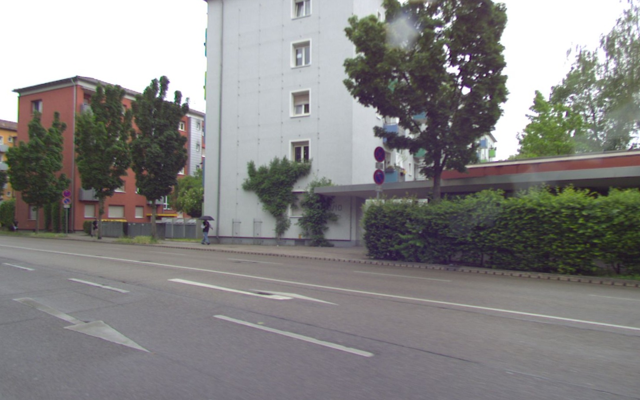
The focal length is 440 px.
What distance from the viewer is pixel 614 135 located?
30.5 metres

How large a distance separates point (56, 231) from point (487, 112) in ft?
147

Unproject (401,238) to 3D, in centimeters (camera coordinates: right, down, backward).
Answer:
(280, 128, -1501)

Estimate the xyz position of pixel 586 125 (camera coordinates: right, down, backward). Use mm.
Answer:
(20771, -5662, -33662)

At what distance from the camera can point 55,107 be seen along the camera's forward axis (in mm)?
47430

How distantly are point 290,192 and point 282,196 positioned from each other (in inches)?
19.9

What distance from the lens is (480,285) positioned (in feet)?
32.3

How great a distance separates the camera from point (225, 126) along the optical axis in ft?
90.4

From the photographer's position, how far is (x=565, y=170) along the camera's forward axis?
16.6 metres

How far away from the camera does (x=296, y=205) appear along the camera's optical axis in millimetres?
25098

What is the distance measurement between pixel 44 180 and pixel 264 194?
25.8 m

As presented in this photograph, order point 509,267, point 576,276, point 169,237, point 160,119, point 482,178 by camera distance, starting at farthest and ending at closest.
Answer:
1. point 169,237
2. point 160,119
3. point 482,178
4. point 509,267
5. point 576,276

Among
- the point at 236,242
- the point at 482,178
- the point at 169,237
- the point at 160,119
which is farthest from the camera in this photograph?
the point at 169,237

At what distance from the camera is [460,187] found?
57.3 feet

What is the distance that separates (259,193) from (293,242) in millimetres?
3485

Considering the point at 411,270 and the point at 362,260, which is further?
the point at 362,260

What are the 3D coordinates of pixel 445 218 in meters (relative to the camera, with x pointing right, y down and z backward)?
(4.07, 0.57, -14.11)

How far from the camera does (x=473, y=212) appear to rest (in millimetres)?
13621

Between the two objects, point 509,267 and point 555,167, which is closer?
point 509,267

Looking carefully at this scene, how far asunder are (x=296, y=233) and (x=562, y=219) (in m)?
15.2

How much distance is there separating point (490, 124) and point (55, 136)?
4057cm

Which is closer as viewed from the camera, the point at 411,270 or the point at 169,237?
the point at 411,270

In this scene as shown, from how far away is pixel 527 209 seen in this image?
12.5 m
